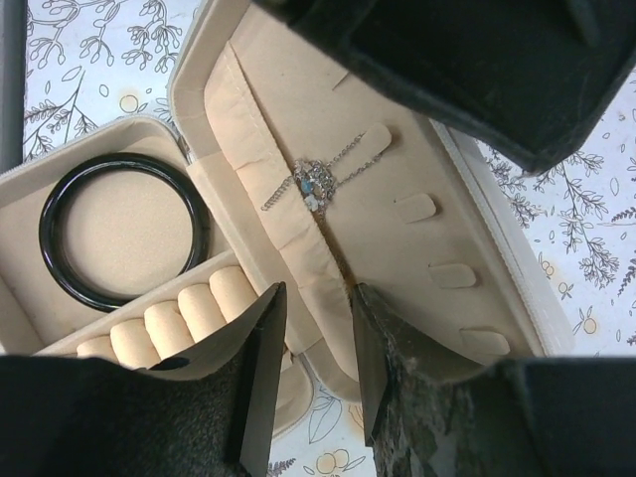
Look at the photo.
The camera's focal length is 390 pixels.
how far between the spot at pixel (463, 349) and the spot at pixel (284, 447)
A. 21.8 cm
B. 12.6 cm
B

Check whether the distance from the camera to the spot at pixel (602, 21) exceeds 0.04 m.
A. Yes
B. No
A

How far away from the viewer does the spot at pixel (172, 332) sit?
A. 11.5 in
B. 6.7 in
B

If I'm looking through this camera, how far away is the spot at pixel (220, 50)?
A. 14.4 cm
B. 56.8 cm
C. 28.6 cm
A

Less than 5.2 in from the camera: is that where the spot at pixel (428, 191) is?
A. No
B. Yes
B

